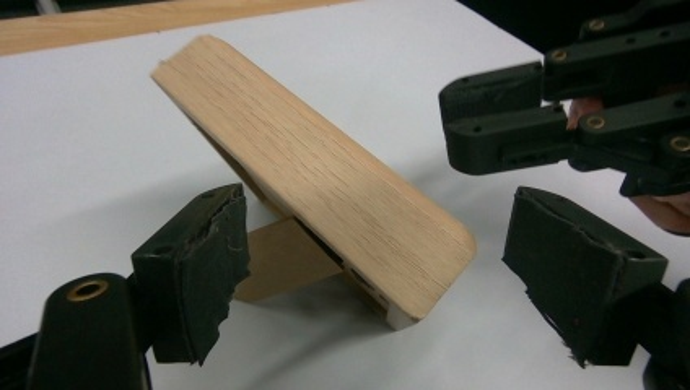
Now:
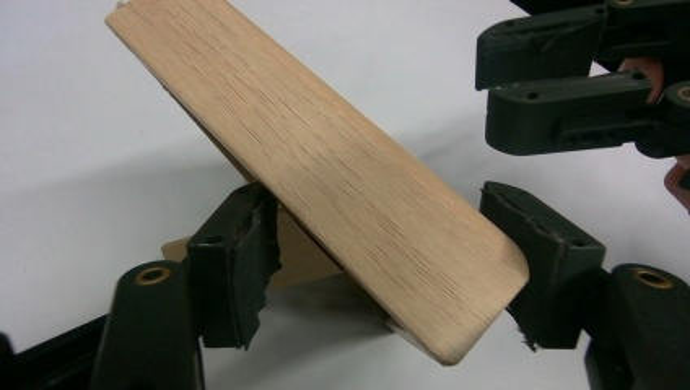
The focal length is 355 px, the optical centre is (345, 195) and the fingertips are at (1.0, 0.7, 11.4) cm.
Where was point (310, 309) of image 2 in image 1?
[317, 310]
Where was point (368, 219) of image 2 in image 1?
[354, 215]
